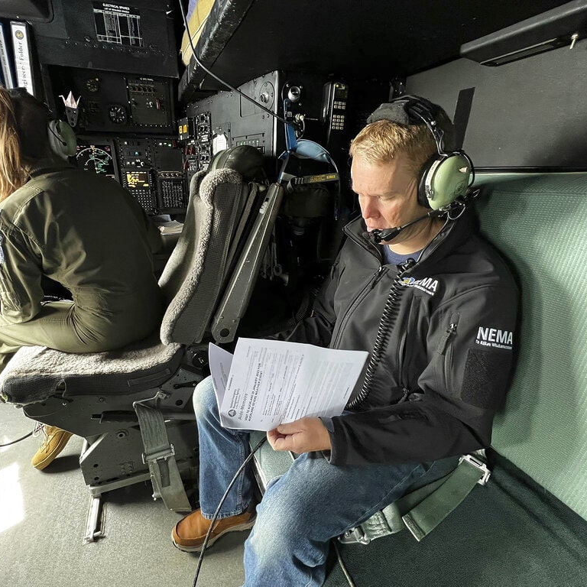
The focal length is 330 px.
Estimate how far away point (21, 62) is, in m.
1.729
